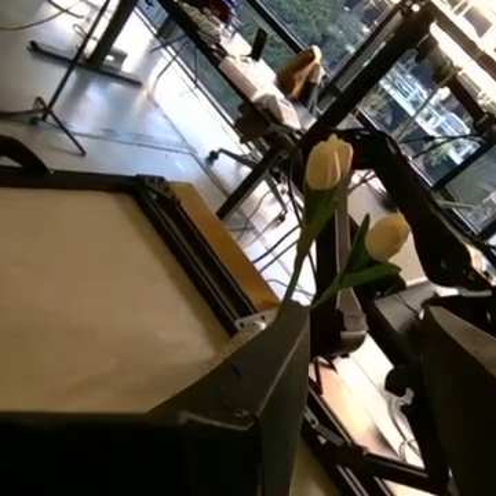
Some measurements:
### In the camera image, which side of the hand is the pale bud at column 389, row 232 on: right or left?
right

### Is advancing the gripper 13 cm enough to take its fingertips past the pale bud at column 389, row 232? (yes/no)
no

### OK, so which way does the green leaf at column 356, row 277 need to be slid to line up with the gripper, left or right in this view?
left

